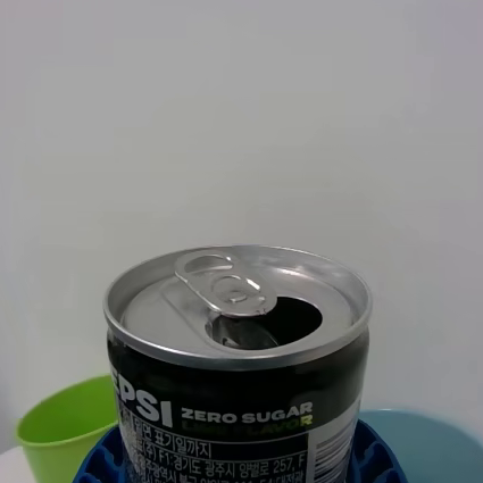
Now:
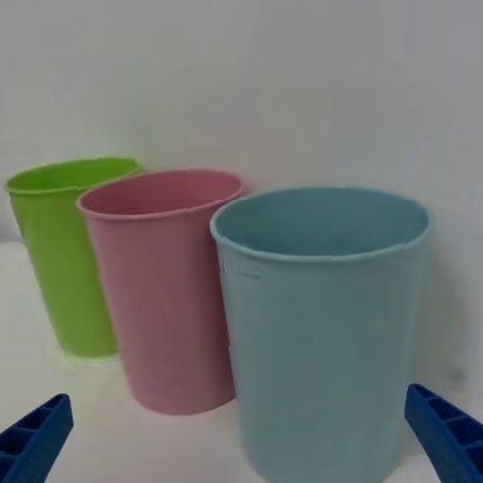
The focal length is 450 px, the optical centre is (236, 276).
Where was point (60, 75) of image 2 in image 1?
[67, 296]
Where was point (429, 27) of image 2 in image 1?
[438, 256]
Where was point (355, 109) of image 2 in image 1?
[376, 332]
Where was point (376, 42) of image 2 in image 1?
[385, 270]
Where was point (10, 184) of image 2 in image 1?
[22, 430]
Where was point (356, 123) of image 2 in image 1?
[380, 344]
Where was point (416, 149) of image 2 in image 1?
[453, 370]
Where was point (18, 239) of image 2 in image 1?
hidden
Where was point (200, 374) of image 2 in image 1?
out of view
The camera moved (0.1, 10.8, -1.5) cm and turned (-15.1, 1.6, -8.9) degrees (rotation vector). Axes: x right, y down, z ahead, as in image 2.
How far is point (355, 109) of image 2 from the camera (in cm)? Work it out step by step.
Same point in image 1: (376, 332)
Lens distortion: small
With the camera's turn undone = (376, 332) rotated by (15.1, -1.6, 8.9) degrees = (361, 233)
Shift in y = 233 - 109 = 124 px
Pixels from centre = 233 - 276 = -43 px
Depth = (focal length * move down - pixels from centre * move ahead) / shift = (450 * 10.8 - (-43) * (-1.5)) / 124 = (4860 - 64.5) / 124 = 4795.5 / 124 = 38.7 cm
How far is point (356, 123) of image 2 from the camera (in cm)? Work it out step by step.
Same point in image 1: (380, 344)
Lens distortion: small
With the camera's turn undone = (380, 344) rotated by (15.1, -1.6, 8.9) degrees = (362, 245)
Shift in y = 245 - 123 = 122 px
Pixels from centre = 245 - 276 = -31 px
Depth = (focal length * move down - pixels from centre * move ahead) / shift = (450 * 10.8 - (-31) * (-1.5)) / 122 = (4860 - 46.5) / 122 = 4813.5 / 122 = 39.5 cm
